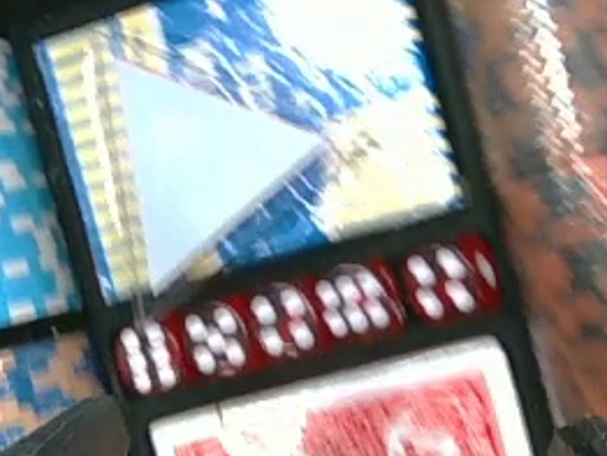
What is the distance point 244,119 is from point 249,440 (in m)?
0.08

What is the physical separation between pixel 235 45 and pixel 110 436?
108mm

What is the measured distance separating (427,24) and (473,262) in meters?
0.06

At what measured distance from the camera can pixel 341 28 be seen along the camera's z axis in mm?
212

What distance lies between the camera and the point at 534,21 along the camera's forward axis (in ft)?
0.61

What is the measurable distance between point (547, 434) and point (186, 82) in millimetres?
118

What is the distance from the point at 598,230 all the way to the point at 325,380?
74 mm

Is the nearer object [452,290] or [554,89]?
[554,89]

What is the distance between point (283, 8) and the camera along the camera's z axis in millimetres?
215

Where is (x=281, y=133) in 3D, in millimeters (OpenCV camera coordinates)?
(-5, -21, 209)

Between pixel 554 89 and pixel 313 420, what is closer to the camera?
pixel 554 89

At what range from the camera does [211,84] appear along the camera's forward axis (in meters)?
0.22

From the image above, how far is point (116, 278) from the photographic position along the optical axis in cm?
22.5

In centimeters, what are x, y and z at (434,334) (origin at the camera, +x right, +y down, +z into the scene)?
(3.1, 2.5, 21.2)

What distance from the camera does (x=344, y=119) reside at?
0.21m

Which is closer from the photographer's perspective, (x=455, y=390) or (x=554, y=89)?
(x=554, y=89)

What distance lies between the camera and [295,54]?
215mm

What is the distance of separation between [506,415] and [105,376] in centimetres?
10.0

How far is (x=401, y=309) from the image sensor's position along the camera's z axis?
21.4 cm

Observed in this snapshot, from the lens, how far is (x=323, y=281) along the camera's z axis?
0.708 ft

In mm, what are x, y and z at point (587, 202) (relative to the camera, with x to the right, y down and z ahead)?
(58, -5, 183)
